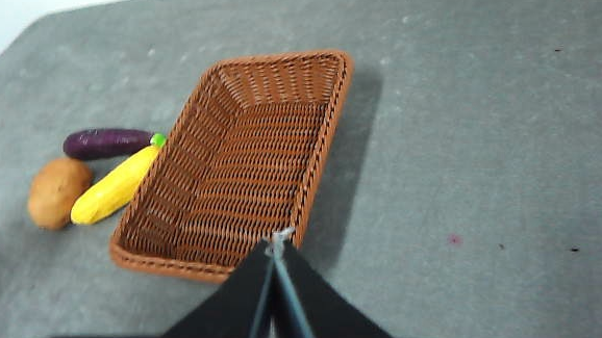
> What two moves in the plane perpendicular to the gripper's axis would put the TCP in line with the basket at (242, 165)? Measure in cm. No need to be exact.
The in-plane displacement from the gripper axis to the basket at (242, 165) amounts to 4 centimetres left and 13 centimetres down.
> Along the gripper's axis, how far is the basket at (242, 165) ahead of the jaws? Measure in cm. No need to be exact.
The fingertips would come level with the basket at (242, 165) after a forward move of 38 centimetres.
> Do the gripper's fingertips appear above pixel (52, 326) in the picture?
Yes.
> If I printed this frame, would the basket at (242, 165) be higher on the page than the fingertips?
Yes.
